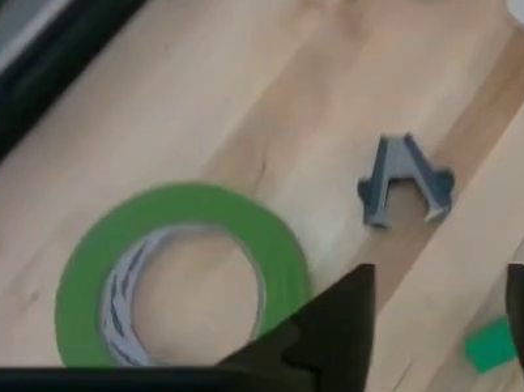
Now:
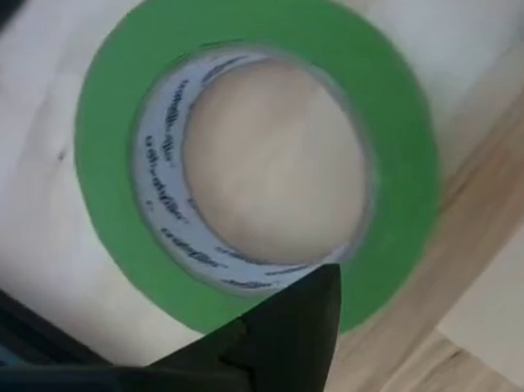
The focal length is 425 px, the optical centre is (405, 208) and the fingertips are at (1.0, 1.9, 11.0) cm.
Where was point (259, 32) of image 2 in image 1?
[202, 217]
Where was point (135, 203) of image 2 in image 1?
[94, 322]
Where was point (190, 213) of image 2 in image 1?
[130, 334]
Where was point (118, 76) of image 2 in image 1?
[103, 240]
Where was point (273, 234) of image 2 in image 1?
[190, 349]
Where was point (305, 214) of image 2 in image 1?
[214, 333]
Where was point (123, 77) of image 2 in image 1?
[107, 240]
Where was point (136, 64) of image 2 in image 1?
[118, 233]
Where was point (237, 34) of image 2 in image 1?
[187, 218]
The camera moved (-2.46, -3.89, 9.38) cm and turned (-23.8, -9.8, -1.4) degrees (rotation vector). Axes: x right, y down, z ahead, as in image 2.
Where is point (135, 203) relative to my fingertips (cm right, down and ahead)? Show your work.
Match in image 1: (94, 322)
Lens distortion: small
Corrected for the turn = (94, 322) rotated by (23.8, 9.8, 1.4) degrees = (198, 134)
Parallax in y = 134 - 203 = -69 px
Pixels from centre = 134 - 208 = -74 px
Depth = (focal length * move down - pixels from centre * move ahead) / parallax = (425 * (-3.89) - (-74) * 9.38) / (-69) = (-1653.25 - (-694.12)) / (-69) = -959.13 / (-69) = 13.9 cm
Right of the camera = (x - centre x) * depth / focal length = (135 - 405) * 13.9 / 425 = -8.8 cm
Down from the camera = (y - centre y) * depth / focal length = (203 - 208) * 13.9 / 425 = -0.2 cm
From the fingertips = (right, down, depth) - fingertips = (-8.8, -0.2, 13.9) - (1.0, 1.9, 11.0) = (-9.8, -2.1, 2.9) cm
Would closing now pinch that exact spot? no
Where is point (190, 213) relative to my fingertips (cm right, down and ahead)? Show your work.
Match in image 1: (130, 334)
Lens distortion: small
Corrected for the turn = (130, 334) rotated by (23.8, 9.8, 1.4) degrees = (230, 145)
Parallax in y = 145 - 213 = -68 px
Pixels from centre = 145 - 208 = -63 px
Depth = (focal length * move down - pixels from centre * move ahead) / parallax = (425 * (-3.89) - (-63) * 9.38) / (-68) = (-1653.25 - (-590.94)) / (-68) = -1062.31 / (-68) = 15.6 cm
Right of the camera = (x - centre x) * depth / focal length = (190 - 405) * 15.6 / 425 = -7.9 cm
Down from the camera = (y - centre y) * depth / focal length = (213 - 208) * 15.6 / 425 = 0.2 cm
From the fingertips = (right, down, depth) - fingertips = (-7.9, 0.2, 15.6) - (1.0, 1.9, 11.0) = (-8.9, -1.7, 4.6) cm
Would closing now pinch that exact spot? no
